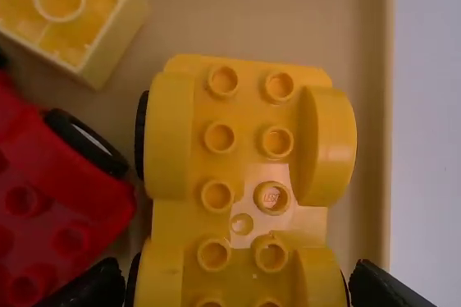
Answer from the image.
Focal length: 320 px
If the gripper stays where it is, which is farther from its fingertips, the wooden tray seen at <368, 59> or the black wheel?
The wooden tray

Would the block seen at <100, 14> be too far for the gripper if its fingertips can move just 4.9 cm? True or false?
True

